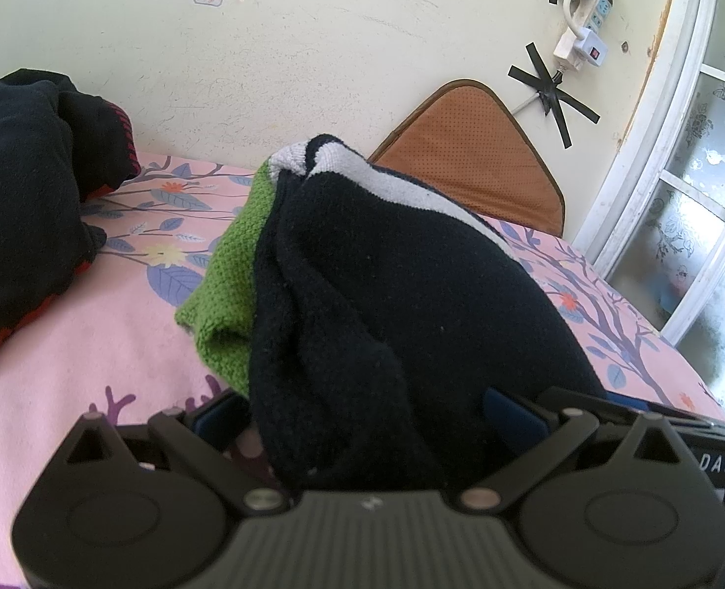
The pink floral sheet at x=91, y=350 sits 13.9 centimeters from the camera.
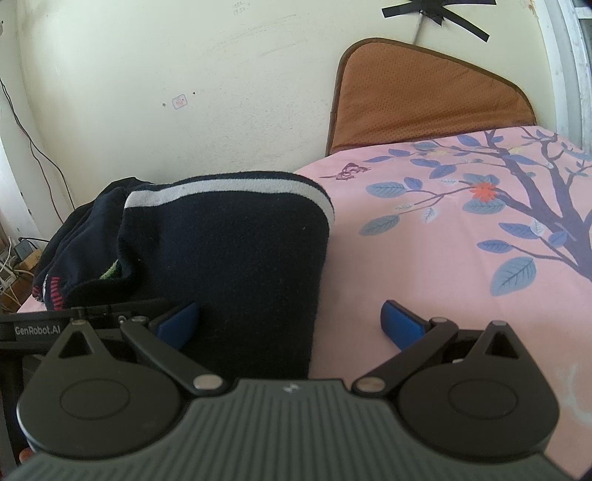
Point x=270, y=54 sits 39.7 centimeters from the camera.
